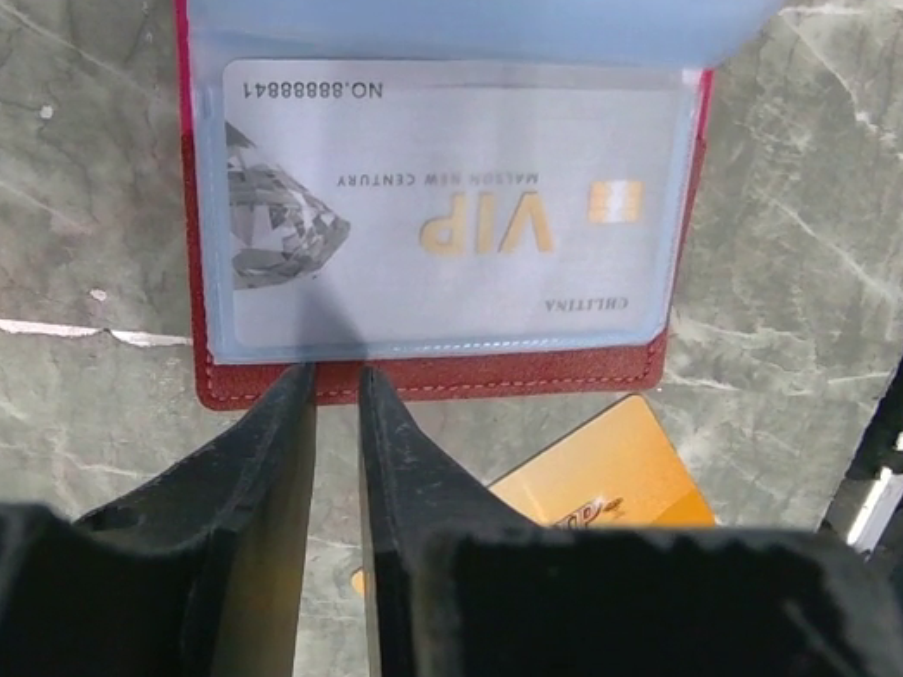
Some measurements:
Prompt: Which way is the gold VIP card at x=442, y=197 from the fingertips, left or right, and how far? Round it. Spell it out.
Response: two centimetres right

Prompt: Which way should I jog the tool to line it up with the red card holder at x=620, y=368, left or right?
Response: right

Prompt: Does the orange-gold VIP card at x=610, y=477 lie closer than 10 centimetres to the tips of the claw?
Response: yes

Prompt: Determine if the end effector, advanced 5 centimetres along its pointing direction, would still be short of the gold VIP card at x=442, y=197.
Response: no

